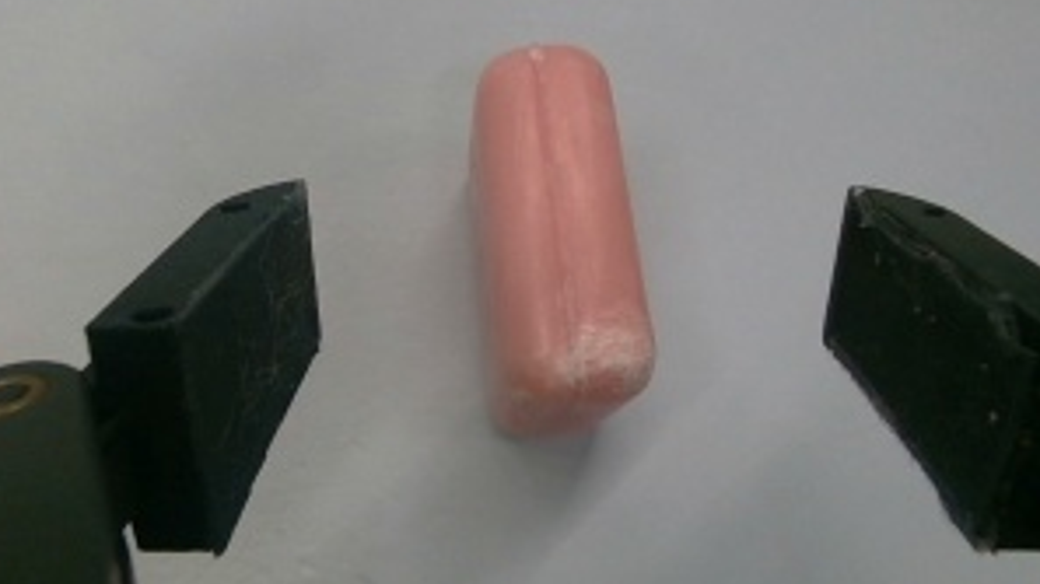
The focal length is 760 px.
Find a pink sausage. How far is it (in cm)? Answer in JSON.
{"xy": [558, 246], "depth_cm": 14.4}
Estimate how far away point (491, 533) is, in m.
0.174
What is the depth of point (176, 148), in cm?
20.2
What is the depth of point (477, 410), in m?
0.184
